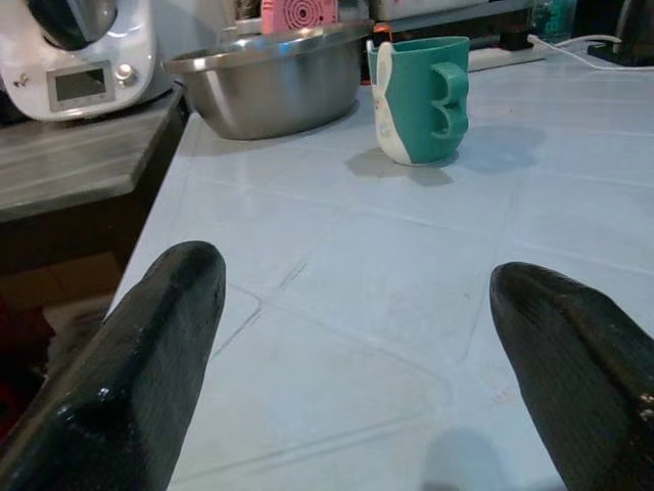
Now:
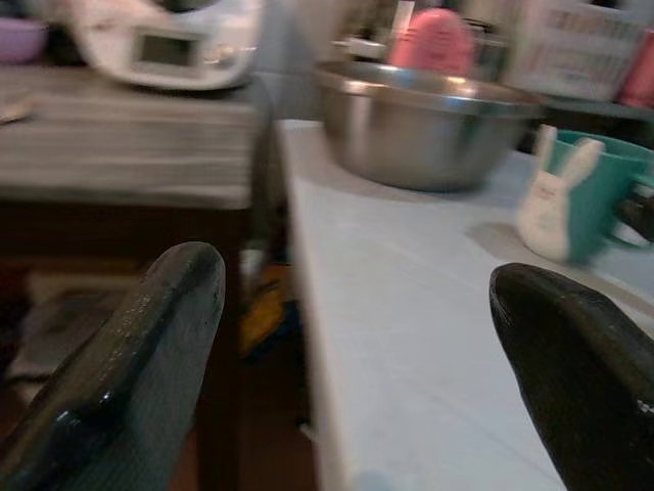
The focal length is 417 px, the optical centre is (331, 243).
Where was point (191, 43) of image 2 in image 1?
[101, 71]
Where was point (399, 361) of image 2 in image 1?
hidden
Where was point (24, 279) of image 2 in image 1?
[40, 314]
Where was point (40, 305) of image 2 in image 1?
[58, 333]
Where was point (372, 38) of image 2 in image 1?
[260, 14]
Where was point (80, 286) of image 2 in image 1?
[88, 309]
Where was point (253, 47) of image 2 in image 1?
[152, 58]
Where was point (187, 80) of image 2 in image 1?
[105, 104]
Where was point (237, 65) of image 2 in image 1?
[143, 78]
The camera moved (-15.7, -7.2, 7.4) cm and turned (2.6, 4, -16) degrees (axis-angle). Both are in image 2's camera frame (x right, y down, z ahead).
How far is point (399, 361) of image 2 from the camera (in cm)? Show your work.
Same point in image 1: hidden, so can't triangulate
Depth ≈ 21.4 cm
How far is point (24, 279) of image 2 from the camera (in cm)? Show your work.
Same point in image 1: (40, 314)
Lens distortion: small
Without the rotation = (40, 314) rotated by (-2.6, -4, 16) degrees = (-18, 245)
Parallax in x = -18 - 24 = -42 px
Pixels from centre = -18 - 331 = -349 px
Depth = (focal length × move right - pixels from centre × move ahead) / parallax = (417 × (-15.7) - (-349) × 7.4) / (-42) = (-6546.9 - (-2582.6)) / (-42) = -3964.3 / (-42) = 94.4 cm
